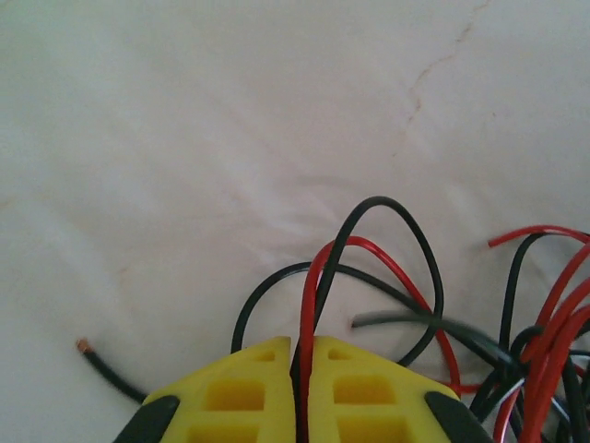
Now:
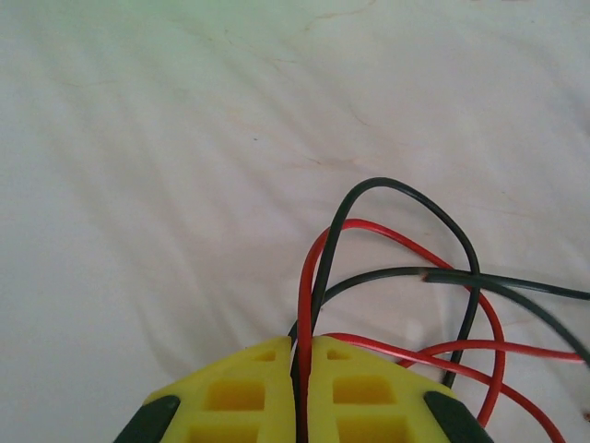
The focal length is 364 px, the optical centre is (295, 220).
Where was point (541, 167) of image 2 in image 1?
[269, 149]
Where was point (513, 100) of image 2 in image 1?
[228, 77]
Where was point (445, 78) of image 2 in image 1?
[135, 70]
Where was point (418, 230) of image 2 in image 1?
[108, 268]
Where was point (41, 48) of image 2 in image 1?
out of view
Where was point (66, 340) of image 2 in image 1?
out of view
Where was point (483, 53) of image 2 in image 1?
[186, 29]
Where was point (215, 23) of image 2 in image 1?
out of view
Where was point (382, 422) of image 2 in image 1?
on the gripper
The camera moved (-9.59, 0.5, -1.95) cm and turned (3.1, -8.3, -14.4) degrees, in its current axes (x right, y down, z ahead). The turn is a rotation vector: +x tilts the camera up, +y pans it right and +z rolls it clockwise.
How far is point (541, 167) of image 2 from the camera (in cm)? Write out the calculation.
Same point in image 1: (269, 149)
Lens distortion: small
With the camera's turn undone = (269, 149) rotated by (-3.1, 8.3, 14.4) degrees = (337, 171)
Shift in x = 337 − 541 = -204 px
Pixels from centre = 337 − 295 = 42 px
Depth = (focal length × move right − pixels from centre × move ahead) ÷ shift = (364 × (-9.59) − 42 × (-1.95)) ÷ (-204) = (-3490.76 − (-81.9)) ÷ (-204) = -3408.86 ÷ (-204) = 16.7 cm
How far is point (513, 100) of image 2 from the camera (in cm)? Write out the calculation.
Same point in image 1: (228, 77)
Lens distortion: small
With the camera's turn undone = (228, 77) rotated by (-3.1, 8.3, 14.4) degrees = (316, 95)
Shift in x = 316 − 513 = -197 px
Pixels from centre = 316 − 295 = 21 px
Depth = (focal length × move right − pixels from centre × move ahead) ÷ shift = (364 × (-9.59) − 21 × (-1.95)) ÷ (-197) = (-3490.76 − (-40.95)) ÷ (-197) = -3449.81 ÷ (-197) = 17.5 cm
